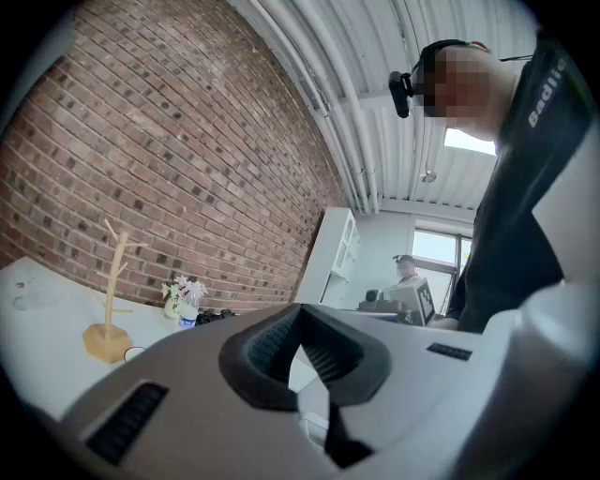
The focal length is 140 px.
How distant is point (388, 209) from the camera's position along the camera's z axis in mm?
2381

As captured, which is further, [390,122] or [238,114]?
[390,122]

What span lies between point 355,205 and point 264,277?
2.15 meters

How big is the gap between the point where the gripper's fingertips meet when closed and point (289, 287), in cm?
129.7

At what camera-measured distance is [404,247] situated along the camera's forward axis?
2123 mm

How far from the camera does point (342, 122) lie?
1091 millimetres

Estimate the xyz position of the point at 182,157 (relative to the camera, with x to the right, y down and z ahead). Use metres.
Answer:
(-0.518, -0.370, 0.470)

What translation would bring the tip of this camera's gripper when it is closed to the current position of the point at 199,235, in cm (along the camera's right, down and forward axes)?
(-49.9, -7.4, 50.6)

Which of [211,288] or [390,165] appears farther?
[390,165]

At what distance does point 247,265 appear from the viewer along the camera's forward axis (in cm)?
89.1

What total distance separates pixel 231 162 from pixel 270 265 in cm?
75.7

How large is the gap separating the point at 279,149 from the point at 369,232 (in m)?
2.20

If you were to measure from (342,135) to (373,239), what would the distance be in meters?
1.82

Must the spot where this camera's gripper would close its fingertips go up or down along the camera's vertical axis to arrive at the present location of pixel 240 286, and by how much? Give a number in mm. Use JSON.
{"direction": "down", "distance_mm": 255}

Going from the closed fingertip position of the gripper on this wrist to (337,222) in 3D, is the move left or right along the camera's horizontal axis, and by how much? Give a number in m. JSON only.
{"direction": "right", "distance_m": 0.386}

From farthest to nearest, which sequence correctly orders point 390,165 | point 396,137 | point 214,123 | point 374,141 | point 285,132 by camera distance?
1. point 390,165
2. point 374,141
3. point 396,137
4. point 285,132
5. point 214,123

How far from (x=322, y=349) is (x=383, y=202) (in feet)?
9.81

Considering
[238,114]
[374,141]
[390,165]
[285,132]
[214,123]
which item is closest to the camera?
[214,123]

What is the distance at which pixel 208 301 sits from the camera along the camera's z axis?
27.43 inches

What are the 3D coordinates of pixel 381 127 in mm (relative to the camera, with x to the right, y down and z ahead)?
(969, -1328, 1255)

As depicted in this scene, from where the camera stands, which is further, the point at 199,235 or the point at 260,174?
the point at 260,174

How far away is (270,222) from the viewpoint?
0.99 metres

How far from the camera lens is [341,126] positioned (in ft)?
3.72

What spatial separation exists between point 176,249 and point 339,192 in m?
1.98

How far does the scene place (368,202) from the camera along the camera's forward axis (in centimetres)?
222.4

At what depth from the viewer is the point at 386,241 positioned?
2.29 metres

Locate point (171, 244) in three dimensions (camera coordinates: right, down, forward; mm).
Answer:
(-575, 20, 511)
